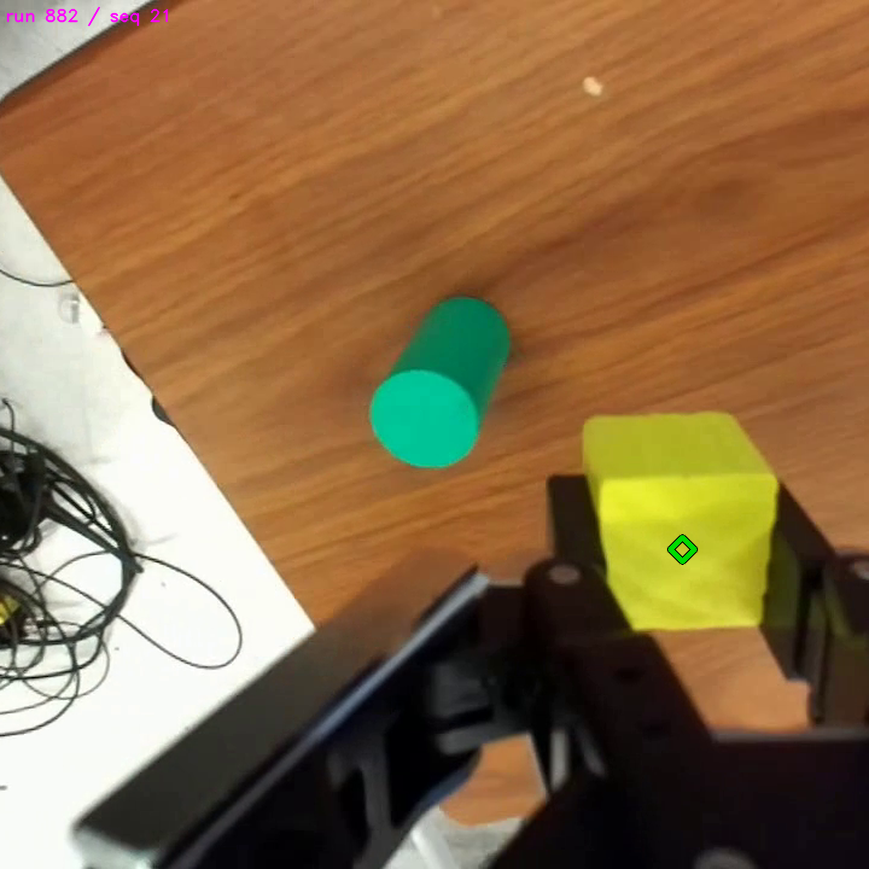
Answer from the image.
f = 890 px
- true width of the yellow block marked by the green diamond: 0.030 m
